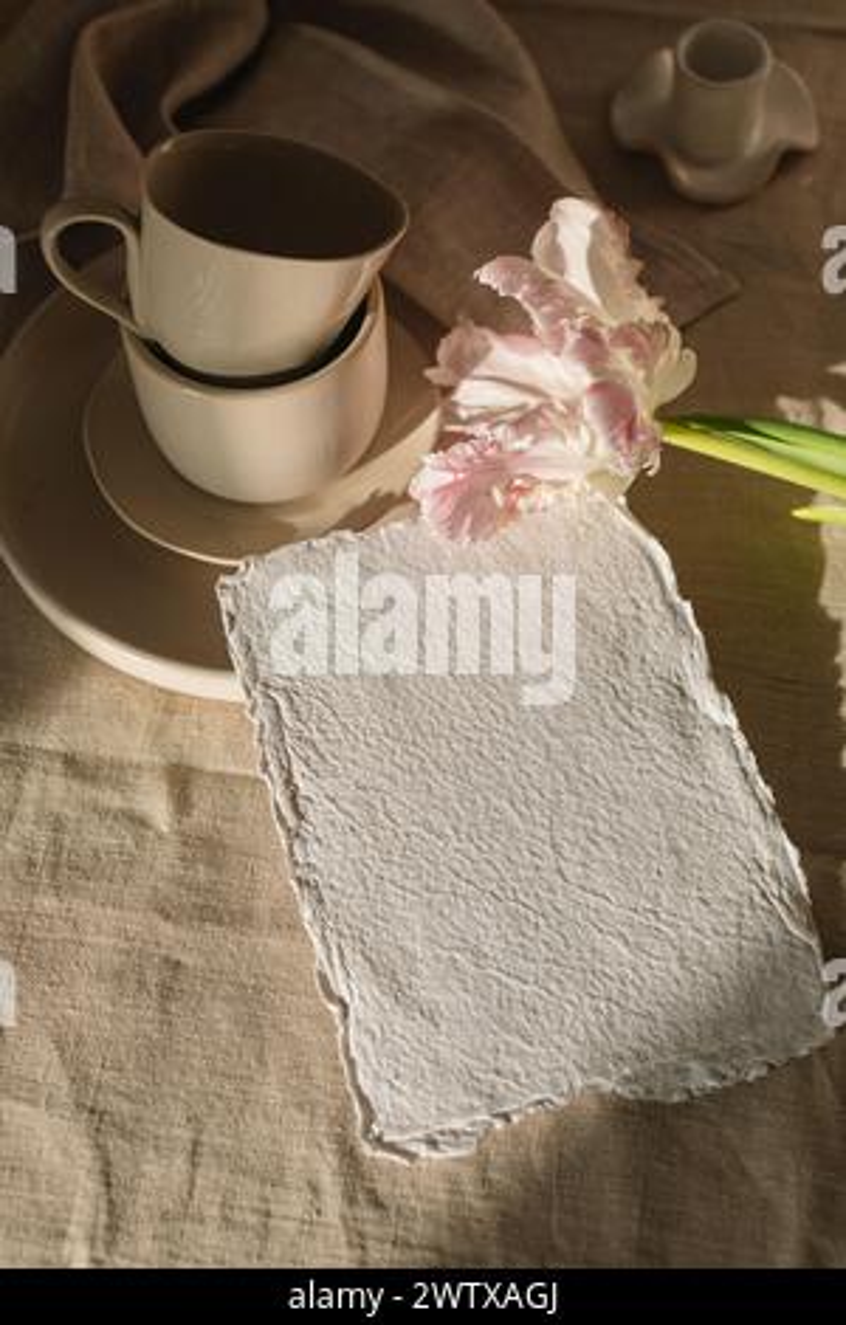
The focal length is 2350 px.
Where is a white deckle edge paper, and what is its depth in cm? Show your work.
Position in the image: (531, 849)
Edges: (368, 534), (661, 1098)
Size in pixels = √((661 − 368)² + (1098 − 534)²) = 636 px
Actual size ≈ 20.9 cm
Depth = focal length × actual size / size in pixels = 2350 × 20.9 / 636 = 77.2 cm
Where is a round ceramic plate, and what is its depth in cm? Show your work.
Position in the image: (243, 520)
Edges: (102, 489), (430, 449)
Size in pixels = √((430 − 102)² + (489 − 449)²) = 330 px
Actual size ≈ 12.0 cm
Depth = focal length × actual size / size in pixels = 2350 × 12.0 / 330 = 85.5 cm
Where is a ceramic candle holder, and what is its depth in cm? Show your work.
Position in the image: (714, 111)
Edges: (613, 102), (816, 119)
Size in pixels = √((816 − 613)² + (119 − 102)²) = 204 px
Actual size ≈ 8.4 cm
Depth = focal length × actual size / size in pixels = 2350 × 8.4 / 204 = 96.8 cm
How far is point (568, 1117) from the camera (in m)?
0.771
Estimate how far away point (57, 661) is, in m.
0.858
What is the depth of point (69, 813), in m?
0.827
